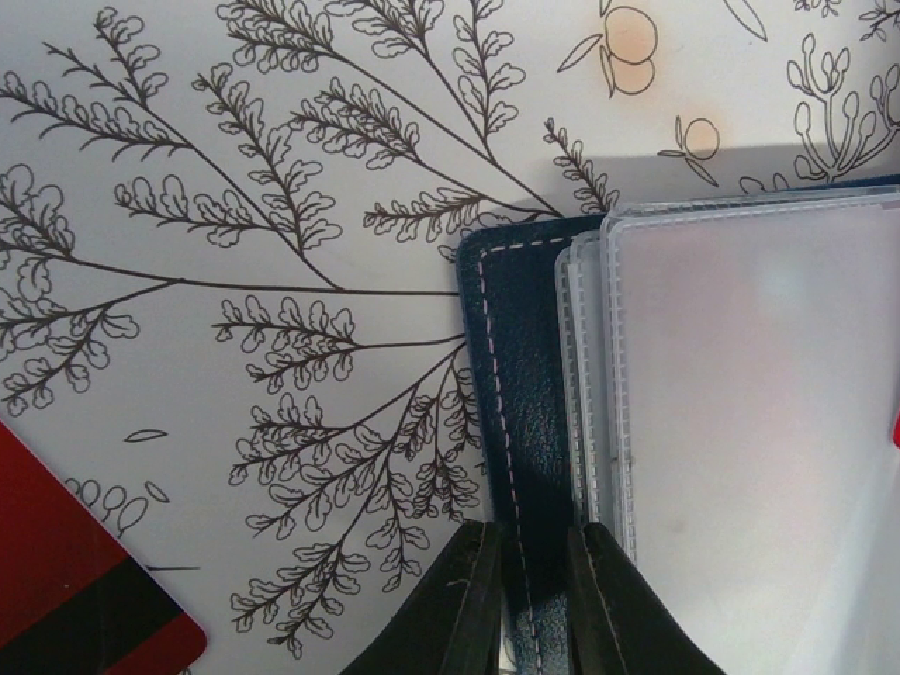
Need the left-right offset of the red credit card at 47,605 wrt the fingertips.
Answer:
2.5 in left
